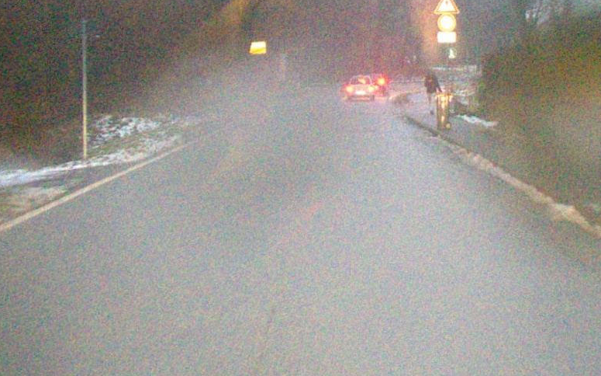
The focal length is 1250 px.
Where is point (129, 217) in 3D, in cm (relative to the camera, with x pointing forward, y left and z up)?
(1409, 187, -29)

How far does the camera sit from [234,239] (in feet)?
39.1

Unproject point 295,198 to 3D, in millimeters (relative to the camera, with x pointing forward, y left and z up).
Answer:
(15969, 67, -125)

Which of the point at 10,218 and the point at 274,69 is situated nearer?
the point at 10,218

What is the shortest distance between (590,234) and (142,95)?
31756 millimetres

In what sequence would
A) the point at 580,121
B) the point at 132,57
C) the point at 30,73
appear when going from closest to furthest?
the point at 580,121 < the point at 30,73 < the point at 132,57

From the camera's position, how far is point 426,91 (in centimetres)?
4280

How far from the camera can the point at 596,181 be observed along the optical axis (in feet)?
54.5

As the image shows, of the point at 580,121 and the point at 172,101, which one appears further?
the point at 172,101

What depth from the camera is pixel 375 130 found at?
4304cm

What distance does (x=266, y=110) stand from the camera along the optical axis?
67.8 metres

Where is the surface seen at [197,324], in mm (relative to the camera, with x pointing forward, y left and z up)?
(8017, 638, -805)

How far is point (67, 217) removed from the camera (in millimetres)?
14291

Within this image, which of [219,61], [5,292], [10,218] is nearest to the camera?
[5,292]

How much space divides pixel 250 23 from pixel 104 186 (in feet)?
164

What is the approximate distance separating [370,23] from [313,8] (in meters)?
24.9

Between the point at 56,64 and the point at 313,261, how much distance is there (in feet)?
85.7

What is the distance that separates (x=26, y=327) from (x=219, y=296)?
4.84 feet

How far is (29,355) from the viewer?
7.27 meters

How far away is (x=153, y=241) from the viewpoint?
11894 millimetres

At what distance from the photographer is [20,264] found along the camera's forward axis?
10.7 m

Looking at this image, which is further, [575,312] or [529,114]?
[529,114]

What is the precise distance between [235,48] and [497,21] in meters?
27.4
